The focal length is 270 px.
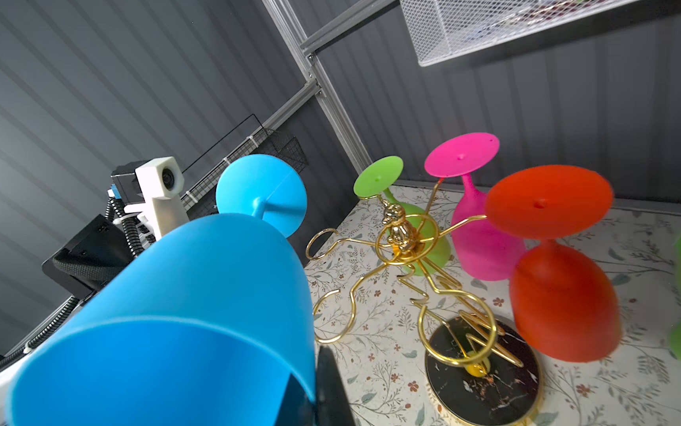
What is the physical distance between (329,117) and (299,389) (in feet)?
2.852

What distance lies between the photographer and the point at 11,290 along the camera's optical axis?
477 millimetres

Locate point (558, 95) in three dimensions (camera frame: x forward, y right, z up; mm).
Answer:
(484, 362, 185)

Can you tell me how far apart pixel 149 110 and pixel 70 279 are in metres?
0.471

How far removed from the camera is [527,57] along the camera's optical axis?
0.472 meters

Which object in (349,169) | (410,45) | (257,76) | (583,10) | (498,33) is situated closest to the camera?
(583,10)

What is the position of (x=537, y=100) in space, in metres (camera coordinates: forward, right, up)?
(0.508, 0.346, 0.187)

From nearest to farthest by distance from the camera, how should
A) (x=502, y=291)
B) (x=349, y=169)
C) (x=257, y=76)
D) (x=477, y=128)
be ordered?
1. (x=502, y=291)
2. (x=477, y=128)
3. (x=257, y=76)
4. (x=349, y=169)

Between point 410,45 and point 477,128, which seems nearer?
point 410,45

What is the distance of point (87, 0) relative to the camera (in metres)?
0.486

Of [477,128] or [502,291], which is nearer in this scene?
[502,291]

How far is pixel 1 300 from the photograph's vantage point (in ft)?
1.543

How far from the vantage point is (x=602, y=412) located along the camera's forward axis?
0.351 meters

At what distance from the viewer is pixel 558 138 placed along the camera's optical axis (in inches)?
21.04

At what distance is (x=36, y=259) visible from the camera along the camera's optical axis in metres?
0.493

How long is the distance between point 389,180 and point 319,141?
560mm

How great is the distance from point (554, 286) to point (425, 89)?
1.649 feet

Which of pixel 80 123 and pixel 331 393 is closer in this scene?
pixel 331 393

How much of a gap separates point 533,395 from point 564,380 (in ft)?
0.167

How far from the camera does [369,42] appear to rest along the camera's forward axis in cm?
63.5

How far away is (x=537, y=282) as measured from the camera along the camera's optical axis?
25.8 centimetres

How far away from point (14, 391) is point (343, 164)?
3.006ft

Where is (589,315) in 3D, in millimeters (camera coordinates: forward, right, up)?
(248, 210, -82)
